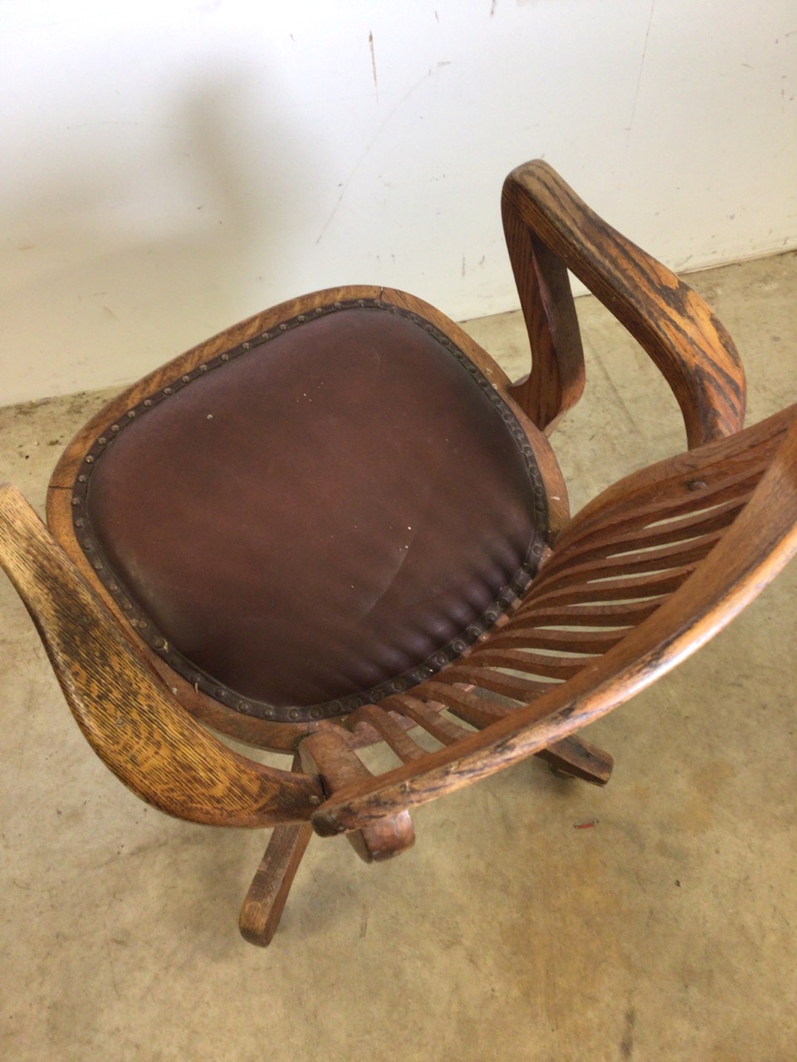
From the image, the width of the leather seat cushion at pixel <318, 514> is estimated at 40.1 centimetres.
The depth at the wooden chair leg at pixel <274, 879> is 128.8 centimetres.
